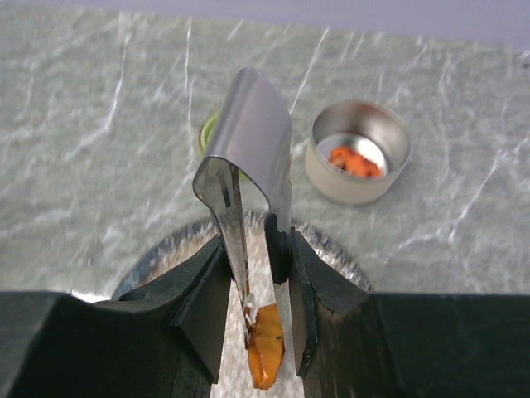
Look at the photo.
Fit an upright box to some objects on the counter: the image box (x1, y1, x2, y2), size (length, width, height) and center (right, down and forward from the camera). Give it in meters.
- metal bowl: [306, 101, 411, 205]; [0.117, 0.114, 0.063]; [0.109, -0.052, 0.394] m

